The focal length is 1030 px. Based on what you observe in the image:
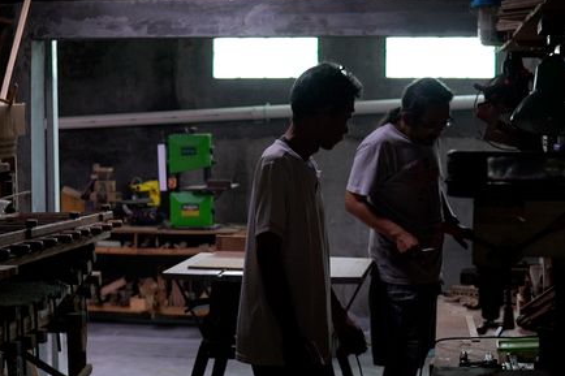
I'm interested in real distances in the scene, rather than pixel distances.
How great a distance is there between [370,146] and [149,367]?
10.8 feet

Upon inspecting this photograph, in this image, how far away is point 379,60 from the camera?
907cm

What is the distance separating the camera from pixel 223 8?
5.54 metres

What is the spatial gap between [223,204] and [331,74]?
6.24 m

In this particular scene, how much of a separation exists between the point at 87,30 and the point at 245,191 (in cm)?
386

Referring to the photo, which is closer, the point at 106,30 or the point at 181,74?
the point at 106,30

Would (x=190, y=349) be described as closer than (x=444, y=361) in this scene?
No

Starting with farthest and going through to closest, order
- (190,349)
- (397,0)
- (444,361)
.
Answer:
(190,349) → (397,0) → (444,361)

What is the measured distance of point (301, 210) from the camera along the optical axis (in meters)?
3.21

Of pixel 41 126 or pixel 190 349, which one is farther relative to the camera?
pixel 190 349

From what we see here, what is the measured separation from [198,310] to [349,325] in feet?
18.4

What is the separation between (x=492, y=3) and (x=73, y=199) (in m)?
4.86

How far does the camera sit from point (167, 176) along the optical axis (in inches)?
356

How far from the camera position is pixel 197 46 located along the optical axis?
937 cm

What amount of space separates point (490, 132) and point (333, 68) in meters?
1.38

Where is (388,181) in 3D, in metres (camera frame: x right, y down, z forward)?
(0.48, -0.03, 4.63)

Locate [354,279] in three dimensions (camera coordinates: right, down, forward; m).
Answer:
(0.31, 0.39, 4.42)

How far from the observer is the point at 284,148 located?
10.6 ft

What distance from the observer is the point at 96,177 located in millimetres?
9152

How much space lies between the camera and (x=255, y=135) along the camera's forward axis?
9.27 m

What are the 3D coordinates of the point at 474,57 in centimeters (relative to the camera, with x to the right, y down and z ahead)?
(166, -113, 899)

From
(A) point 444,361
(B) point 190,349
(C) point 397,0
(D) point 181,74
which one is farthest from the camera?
(D) point 181,74

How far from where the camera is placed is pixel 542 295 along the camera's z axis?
4207 millimetres
